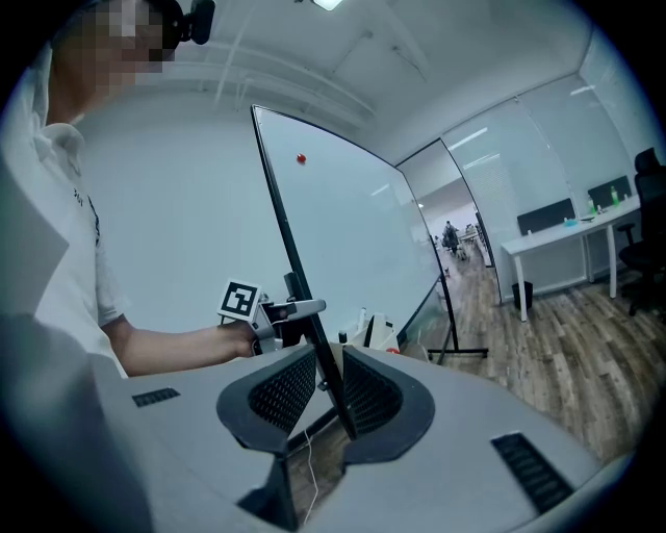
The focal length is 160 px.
Prompt: delta depth pixel (424, 195) vs pixel (258, 260)?
Response: around 39.7 inches

Prompt: Which is closer to the camera if you compare pixel (296, 223) and pixel (284, 256)?
Response: pixel (296, 223)

Prompt: pixel (352, 178) further than 50 inches from cam
Yes or no?
Response: no

Prompt: Give the 3D distance separating pixel (218, 171) and pixel (284, 256).
Response: around 34.1 inches

